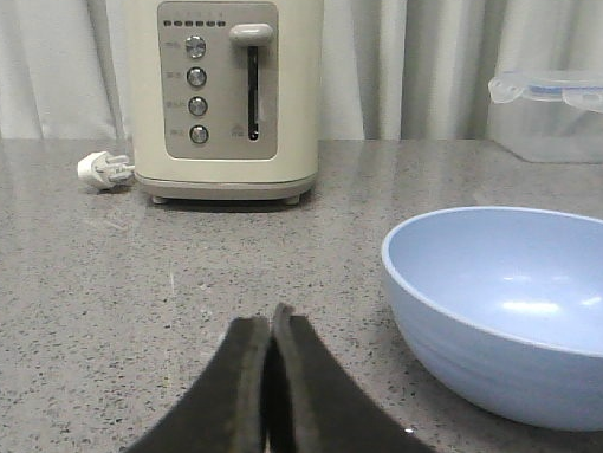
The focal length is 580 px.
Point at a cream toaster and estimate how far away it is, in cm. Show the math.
Pixel: (222, 82)
Endpoints: (130, 83), (318, 83)
Span in the image = 318 - 130 = 188 px
Real span: about 13.9 cm
Distance = focal length * real span / span in the image = 580 * 13.9 / 188 = 42.9 cm
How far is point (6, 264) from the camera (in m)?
0.369
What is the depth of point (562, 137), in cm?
57.4
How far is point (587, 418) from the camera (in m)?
0.201
